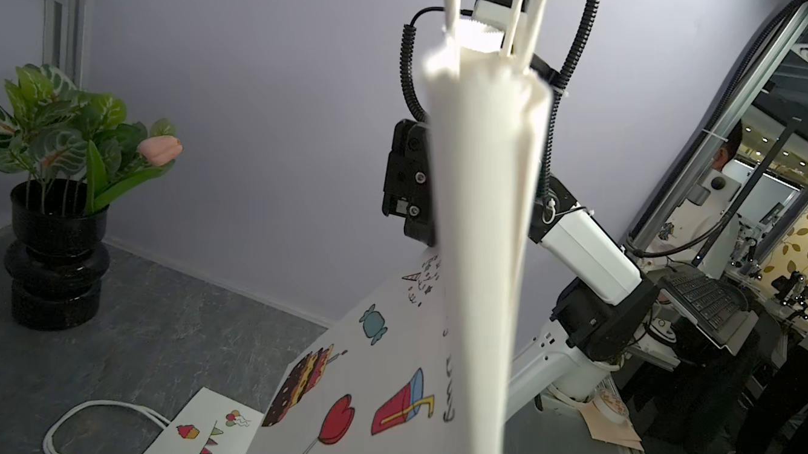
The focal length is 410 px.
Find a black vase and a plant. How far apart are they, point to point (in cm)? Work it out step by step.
Black vase: pixel (55, 257), depth ≈ 53.0 cm
Plant: pixel (68, 133), depth ≈ 49.8 cm
Gap in the image plane ≈ 15.0 cm
Depth gap = 53.0 - 49.8 = 3.2 cm
Straight-line distance = √(gap in the image plane² + depth gap²) = √(15.0² + 3.2²) = 15.3 cm
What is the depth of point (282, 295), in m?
0.811
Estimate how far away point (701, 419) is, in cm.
190.7
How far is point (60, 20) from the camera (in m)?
0.611
